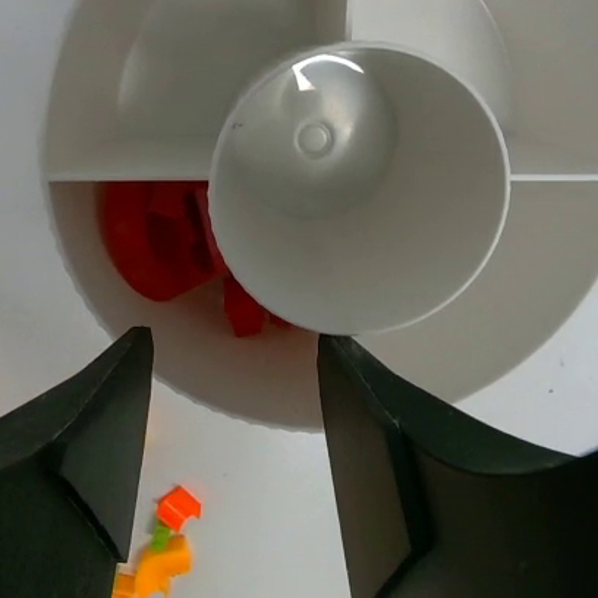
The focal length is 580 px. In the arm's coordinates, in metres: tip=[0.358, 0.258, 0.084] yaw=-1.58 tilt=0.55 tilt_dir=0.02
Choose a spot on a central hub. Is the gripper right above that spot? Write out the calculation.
Central hub: at (359, 181)
Where the gripper would land: (239, 269)
Gap right in the picture ≈ 0.043 m
Gap up in the picture ≈ 0.028 m
Picture right, in the arm's axes = (cos(yaw), sin(yaw)) = (cos(-1.58), sin(-1.58)) = (-0.009, -1.000)
Picture up, in the arm's axes = (-sin(yaw), cos(yaw)) = (1.000, -0.009)
Move = gap right · picture right + gap up · picture up = 0.043 · (-0.009, -1.000) + 0.028 · (1.000, -0.009) = (0.028, -0.043) m
Goal = tip + move = (0.358, 0.258) + (0.028, -0.043) = (0.386, 0.215) m
Distance to move = √(0.028² + (-0.043)²) = 0.051 m
Lined up (within 0.02 m)? 0.051 ≥ 0.02, so no
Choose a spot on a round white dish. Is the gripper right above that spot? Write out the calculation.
Round white dish: at (587, 71)
Where the gripper would land: (239, 269)
Gap right in the picture ≈ 0.091 m
Gap up in the picture ≈ 0.066 m
Picture right, in the arm's axes = (cos(yaw), sin(yaw)) = (cos(-1.58), sin(-1.58)) = (-0.009, -1.000)
Picture up, in the arm's axes = (-sin(yaw), cos(yaw)) = (1.000, -0.009)
Move = gap right · picture right + gap up · picture up = 0.091 · (-0.009, -1.000) + 0.066 · (1.000, -0.009) = (0.065, -0.092) m
Goal = tip + move = (0.358, 0.258) + (0.065, -0.092) = (0.423, 0.166) m
Distance to move = √(0.065² + (-0.092)²) = 0.113 m
Lined up (within 0.02 m)? 0.113 ≥ 0.02, so no
